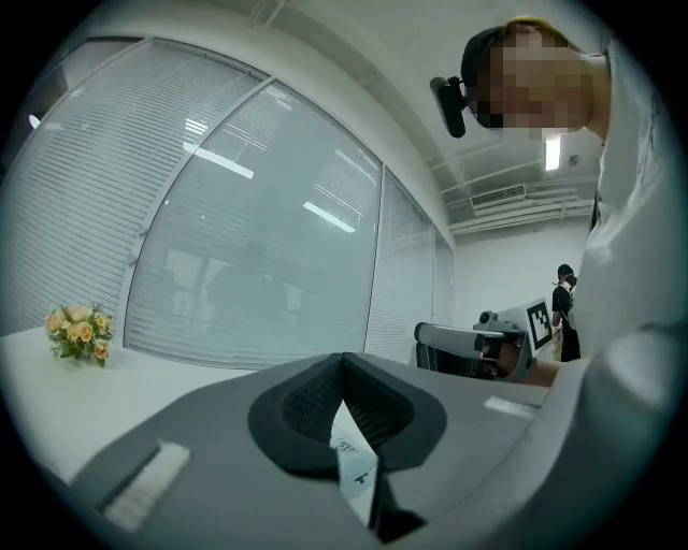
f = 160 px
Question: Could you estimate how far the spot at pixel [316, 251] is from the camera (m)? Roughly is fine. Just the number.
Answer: 0.76

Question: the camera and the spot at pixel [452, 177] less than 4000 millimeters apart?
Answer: yes

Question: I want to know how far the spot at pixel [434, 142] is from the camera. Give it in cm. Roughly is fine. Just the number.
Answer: 169

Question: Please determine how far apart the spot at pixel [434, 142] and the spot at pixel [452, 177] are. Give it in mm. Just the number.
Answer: 777

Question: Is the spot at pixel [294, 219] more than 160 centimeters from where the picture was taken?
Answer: no

